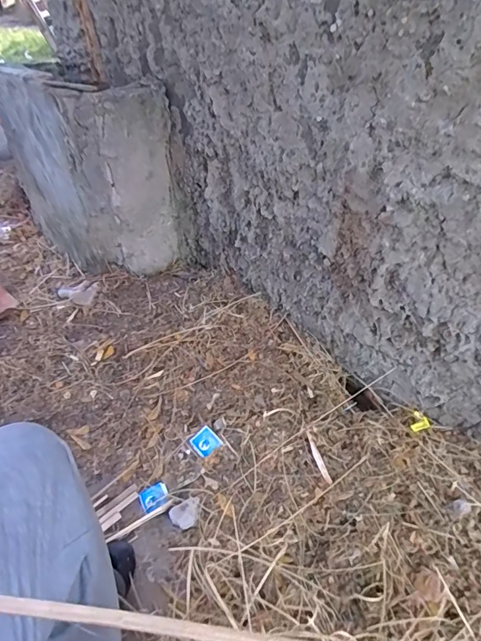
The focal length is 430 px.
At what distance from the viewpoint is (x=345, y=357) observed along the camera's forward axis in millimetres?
1157

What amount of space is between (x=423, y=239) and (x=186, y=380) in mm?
666

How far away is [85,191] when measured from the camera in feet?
4.264

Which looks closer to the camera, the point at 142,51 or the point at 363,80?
the point at 363,80

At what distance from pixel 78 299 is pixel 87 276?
0.137 metres

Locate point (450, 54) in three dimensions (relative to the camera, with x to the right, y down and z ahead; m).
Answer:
(0.330, -0.418, 0.671)

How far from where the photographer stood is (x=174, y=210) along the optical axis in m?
1.413

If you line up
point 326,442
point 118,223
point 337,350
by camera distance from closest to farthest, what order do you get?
point 326,442, point 337,350, point 118,223

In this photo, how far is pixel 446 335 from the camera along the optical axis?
2.909 ft

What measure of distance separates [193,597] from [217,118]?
106.0 centimetres

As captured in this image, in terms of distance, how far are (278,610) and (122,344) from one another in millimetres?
790

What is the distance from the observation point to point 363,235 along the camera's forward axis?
941 millimetres

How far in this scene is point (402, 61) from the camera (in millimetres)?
730

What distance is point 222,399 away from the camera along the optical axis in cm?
110.3

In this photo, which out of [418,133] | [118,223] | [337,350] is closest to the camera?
[418,133]

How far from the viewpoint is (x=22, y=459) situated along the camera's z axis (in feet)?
1.603

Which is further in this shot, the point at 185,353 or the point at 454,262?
the point at 185,353

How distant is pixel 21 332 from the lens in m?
1.366

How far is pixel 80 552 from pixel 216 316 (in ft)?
2.695

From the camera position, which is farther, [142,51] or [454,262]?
[142,51]

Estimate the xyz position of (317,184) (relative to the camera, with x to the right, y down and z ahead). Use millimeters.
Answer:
(174, -308, 977)

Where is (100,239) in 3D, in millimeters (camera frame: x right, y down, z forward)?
(-452, -264, 1411)

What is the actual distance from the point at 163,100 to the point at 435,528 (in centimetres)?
124.4
